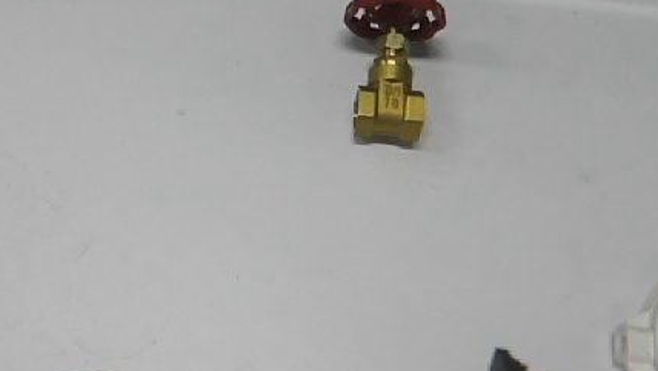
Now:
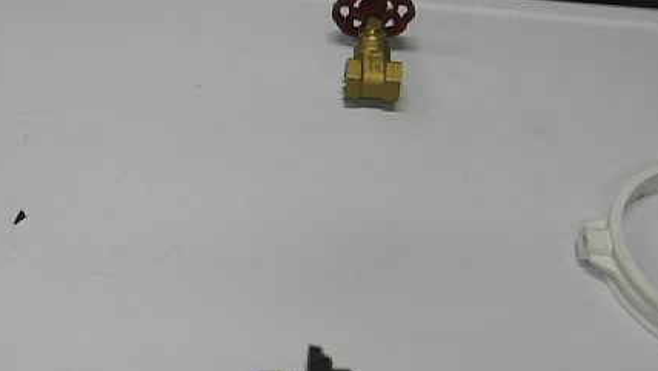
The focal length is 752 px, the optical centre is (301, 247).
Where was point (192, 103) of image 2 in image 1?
[174, 137]
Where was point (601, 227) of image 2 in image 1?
[645, 325]
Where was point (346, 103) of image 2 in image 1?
[357, 140]
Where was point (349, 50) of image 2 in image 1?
[363, 65]
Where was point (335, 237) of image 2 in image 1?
[335, 328]
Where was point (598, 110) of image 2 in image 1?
[656, 146]
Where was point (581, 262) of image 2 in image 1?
[617, 364]
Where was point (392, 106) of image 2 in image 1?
[412, 145]
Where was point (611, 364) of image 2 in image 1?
out of view
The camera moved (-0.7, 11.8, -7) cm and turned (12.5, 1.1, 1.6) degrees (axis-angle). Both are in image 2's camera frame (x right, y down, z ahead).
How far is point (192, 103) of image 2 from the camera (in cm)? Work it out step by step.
Match in image 1: (174, 137)
Lens distortion: small
Corrected for the turn = (174, 137) rotated by (-12.5, -1.1, -1.6) degrees = (159, 306)
Parallax in y = 306 - 103 = 203 px
Pixels from centre = 306 - 247 = 59 px
Depth = (focal length * move down - pixels from centre * move ahead) / parallax = (752 * 11.8 - 59 * (-7)) / 203 = (8873.6 - (-413)) / 203 = 9286.6 / 203 = 45.7 cm
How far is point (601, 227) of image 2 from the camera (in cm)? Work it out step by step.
Match in image 1: (645, 325)
Lens distortion: small
Corrected for the turn = (645, 325) rotated by (-12.5, -1.1, -1.6) degrees = (648, 486)
Parallax in y = 486 - 227 = 259 px
Pixels from centre = 486 - 247 = 239 px
Depth = (focal length * move down - pixels from centre * move ahead) / parallax = (752 * 11.8 - 239 * (-7)) / 259 = (8873.6 - (-1673)) / 259 = 10546.6 / 259 = 40.7 cm
